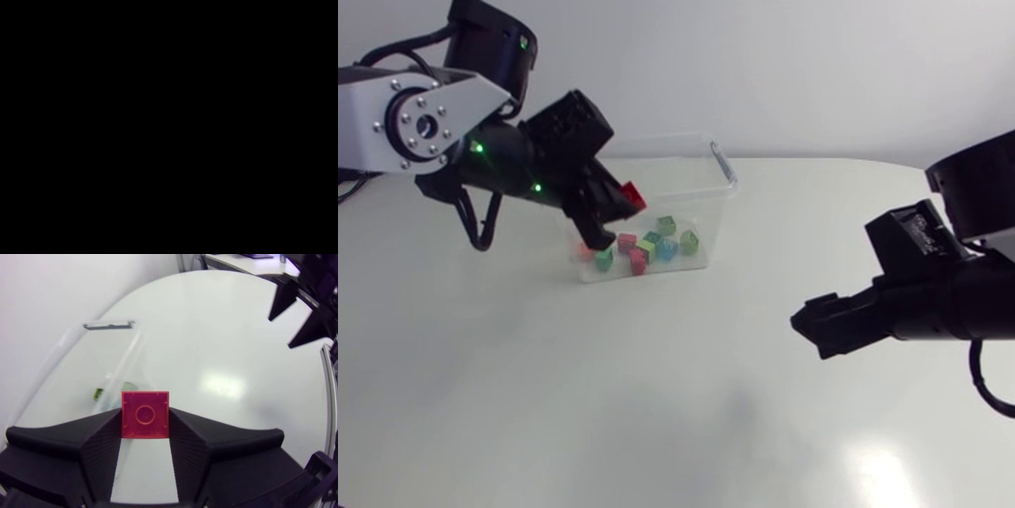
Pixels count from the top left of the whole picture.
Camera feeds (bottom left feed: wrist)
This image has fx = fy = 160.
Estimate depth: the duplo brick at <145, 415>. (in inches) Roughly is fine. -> approximately 4 inches
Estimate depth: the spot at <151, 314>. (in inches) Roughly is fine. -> approximately 22 inches
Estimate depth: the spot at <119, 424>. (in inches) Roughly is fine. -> approximately 4 inches
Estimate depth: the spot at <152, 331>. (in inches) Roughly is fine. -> approximately 20 inches
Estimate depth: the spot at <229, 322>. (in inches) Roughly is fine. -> approximately 18 inches
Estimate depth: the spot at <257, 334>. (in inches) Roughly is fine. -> approximately 16 inches
